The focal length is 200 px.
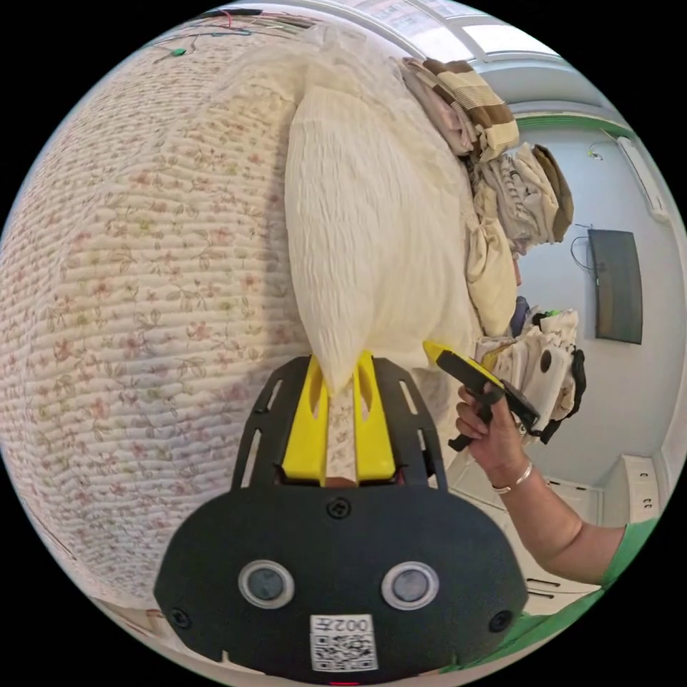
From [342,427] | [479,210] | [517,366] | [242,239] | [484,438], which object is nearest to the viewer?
[242,239]

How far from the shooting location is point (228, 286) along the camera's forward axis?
0.388ft

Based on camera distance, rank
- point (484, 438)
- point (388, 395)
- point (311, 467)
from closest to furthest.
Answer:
1. point (311, 467)
2. point (388, 395)
3. point (484, 438)

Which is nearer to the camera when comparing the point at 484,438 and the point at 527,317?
the point at 484,438

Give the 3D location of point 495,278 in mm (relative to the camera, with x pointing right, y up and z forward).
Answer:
(341, 168, 376)

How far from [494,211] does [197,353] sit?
2.565ft

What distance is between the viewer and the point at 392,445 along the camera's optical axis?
0.070 m

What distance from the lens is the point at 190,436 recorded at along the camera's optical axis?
0.343 feet

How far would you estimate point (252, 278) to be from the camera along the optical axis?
12.8 centimetres

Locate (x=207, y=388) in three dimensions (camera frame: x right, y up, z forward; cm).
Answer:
(-9.3, -2.5, 11.3)

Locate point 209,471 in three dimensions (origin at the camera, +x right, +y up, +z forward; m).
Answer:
(-0.101, -0.088, 0.110)

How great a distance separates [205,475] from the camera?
0.354ft

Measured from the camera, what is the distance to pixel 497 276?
14.80 inches

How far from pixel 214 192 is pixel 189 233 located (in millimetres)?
36

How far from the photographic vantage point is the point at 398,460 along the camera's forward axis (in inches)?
2.54

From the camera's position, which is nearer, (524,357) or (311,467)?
(311,467)

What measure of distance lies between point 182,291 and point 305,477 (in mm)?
127

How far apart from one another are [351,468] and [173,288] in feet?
0.743

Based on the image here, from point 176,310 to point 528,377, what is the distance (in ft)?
2.017

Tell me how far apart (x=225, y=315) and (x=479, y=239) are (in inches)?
20.31

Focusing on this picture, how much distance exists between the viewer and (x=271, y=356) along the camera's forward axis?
0.142 metres

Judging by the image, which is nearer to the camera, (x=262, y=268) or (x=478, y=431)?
(x=262, y=268)

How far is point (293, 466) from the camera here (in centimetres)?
6.2
